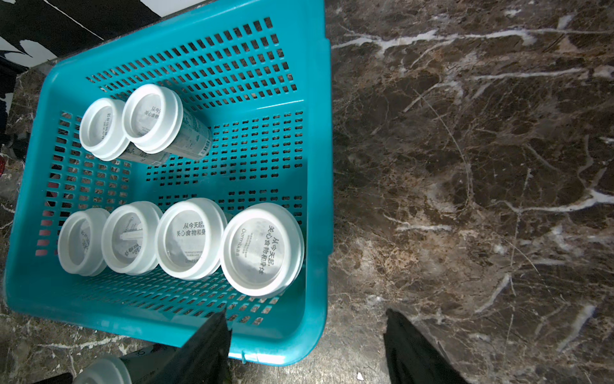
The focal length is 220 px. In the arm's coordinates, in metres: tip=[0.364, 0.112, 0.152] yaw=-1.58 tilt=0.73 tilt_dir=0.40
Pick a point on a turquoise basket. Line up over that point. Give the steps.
Turquoise basket: at (241, 56)
Where the gripper would land: (324, 301)
Gap right in the image: about -0.094 m
Gap up in the image: about 0.208 m
Image right, in the arm's axes = (cos(yaw), sin(yaw)) = (cos(-1.58), sin(-1.58)) = (-0.009, -1.000)
Image up, in the arm's axes = (-sin(yaw), cos(yaw)) = (1.000, -0.009)
Move = gap right * image right + gap up * image up = -0.094 * (-0.009, -1.000) + 0.208 * (1.000, -0.009) = (0.209, 0.092) m
Target = tip + move = (0.364, 0.112) + (0.209, 0.092) = (0.573, 0.204) m
Distance to move = sqrt(0.209^2 + 0.092^2) = 0.228 m
Already lined up (within 0.02 m)? 0.228 >= 0.02, so no
